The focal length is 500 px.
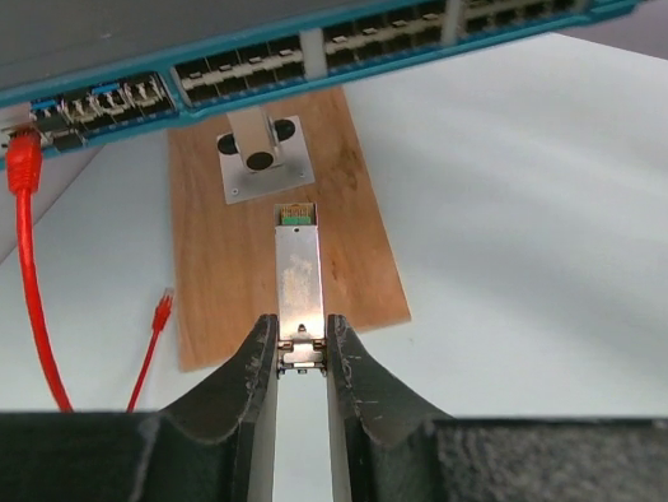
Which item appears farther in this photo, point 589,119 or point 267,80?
point 589,119

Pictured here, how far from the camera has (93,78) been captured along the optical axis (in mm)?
212

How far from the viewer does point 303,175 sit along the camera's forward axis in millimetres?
536

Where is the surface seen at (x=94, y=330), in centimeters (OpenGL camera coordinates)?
(-24.4, -8.1, -49.1)

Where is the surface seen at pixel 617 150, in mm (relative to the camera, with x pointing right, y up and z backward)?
(292, 103, -528)

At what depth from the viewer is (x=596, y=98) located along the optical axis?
56.2 centimetres

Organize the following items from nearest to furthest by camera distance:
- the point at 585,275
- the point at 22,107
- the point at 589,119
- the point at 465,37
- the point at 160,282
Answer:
the point at 22,107 < the point at 465,37 < the point at 585,275 < the point at 160,282 < the point at 589,119

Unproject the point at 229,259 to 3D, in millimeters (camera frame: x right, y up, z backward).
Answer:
(-106, -9, -500)

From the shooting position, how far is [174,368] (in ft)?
1.522

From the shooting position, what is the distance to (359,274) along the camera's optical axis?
0.480 m

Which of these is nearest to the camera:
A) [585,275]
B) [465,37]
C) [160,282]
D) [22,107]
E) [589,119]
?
[22,107]

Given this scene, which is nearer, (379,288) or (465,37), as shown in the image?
(465,37)

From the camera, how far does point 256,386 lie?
0.092m

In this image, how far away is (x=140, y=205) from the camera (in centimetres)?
55.6

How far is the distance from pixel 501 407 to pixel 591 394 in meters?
0.074

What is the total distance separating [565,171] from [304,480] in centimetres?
39.6

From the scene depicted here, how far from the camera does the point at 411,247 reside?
1.639 feet

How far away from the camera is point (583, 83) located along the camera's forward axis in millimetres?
574

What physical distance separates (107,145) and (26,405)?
31.5 cm

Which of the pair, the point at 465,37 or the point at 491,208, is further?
the point at 491,208

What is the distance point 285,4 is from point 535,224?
36.3 cm

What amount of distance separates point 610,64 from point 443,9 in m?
0.450

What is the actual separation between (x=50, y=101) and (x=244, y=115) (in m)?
0.235
